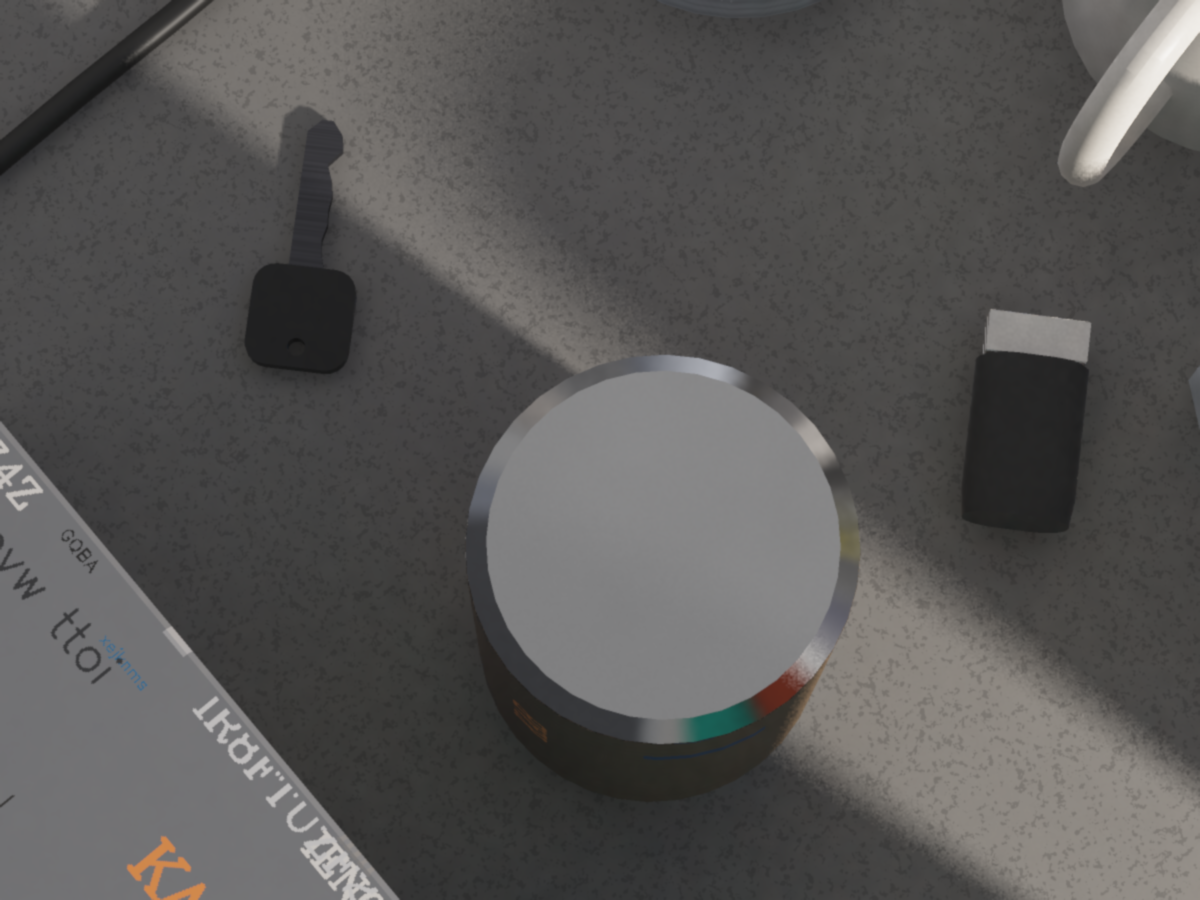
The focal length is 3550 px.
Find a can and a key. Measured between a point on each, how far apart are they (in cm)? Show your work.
Can: at (659, 574), depth ≈ 66.0 cm
Key: at (304, 282), depth ≈ 78.0 cm
Offset in the image plane ≈ 9.7 cm
Depth offset = 78.0 - 66.0 = 12.0 cm
Straight-line distance = √(offset in the image plane² + depth offset²) = √(9.7² + 12.0²) = 15.4 cm
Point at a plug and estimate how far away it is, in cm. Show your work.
Position in the image: (1026, 423)
Opposite edges: (1014, 529), (1038, 315)
Apparent span = √((1038 - 1014)² + (529 - 315)²) = 215 px
True span ≈ 4.6 cm
Depth = focal length × true span / apparent span = 3550 × 4.6 / 215 = 76.0 cm
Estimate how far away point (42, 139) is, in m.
0.787
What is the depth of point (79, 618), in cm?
47.0
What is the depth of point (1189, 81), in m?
0.753
